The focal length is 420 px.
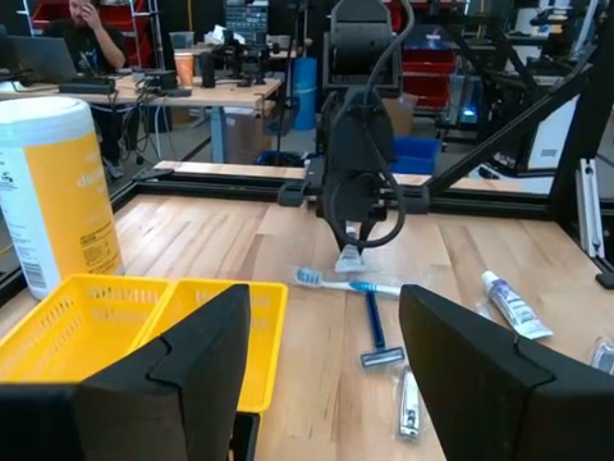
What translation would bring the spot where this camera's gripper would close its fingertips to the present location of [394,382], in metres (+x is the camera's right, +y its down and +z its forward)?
(0.074, 0.118, 0.269)

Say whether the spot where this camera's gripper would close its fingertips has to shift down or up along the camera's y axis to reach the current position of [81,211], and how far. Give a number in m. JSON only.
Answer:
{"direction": "up", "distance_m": 0.040}

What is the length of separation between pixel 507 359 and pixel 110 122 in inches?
112.31

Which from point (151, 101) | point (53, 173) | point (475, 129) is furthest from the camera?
point (475, 129)

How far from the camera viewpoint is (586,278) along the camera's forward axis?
21.35 inches

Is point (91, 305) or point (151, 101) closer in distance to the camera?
point (91, 305)

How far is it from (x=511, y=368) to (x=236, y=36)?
8.473 ft

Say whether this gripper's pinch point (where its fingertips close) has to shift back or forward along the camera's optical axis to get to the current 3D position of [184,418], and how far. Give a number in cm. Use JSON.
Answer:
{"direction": "back", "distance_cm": 4.9}

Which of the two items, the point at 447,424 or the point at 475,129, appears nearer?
the point at 447,424

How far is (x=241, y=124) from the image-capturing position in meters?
2.55

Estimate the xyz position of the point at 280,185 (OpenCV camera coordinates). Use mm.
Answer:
(-49, -83, 761)

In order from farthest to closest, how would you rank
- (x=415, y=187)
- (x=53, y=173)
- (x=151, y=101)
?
(x=151, y=101) > (x=415, y=187) > (x=53, y=173)

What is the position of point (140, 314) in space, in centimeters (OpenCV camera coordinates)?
(-17.6, 8.8, 42.7)

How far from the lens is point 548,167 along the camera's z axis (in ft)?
9.14

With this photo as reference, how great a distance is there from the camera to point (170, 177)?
0.78 m

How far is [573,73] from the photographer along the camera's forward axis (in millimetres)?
590

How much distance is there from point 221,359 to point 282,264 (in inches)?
18.59

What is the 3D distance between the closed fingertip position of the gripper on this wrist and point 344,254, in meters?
0.44

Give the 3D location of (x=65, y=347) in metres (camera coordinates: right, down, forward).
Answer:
(-0.235, 0.114, 0.390)

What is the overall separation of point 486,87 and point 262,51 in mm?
1808

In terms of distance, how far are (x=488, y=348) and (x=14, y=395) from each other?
0.218 feet

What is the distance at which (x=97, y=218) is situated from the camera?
1.486 ft

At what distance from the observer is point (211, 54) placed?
217.1 centimetres

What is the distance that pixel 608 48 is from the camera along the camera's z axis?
0.56m

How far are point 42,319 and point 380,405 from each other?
0.32 m

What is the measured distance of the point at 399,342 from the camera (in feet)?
1.40

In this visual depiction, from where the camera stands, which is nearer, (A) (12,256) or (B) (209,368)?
(B) (209,368)
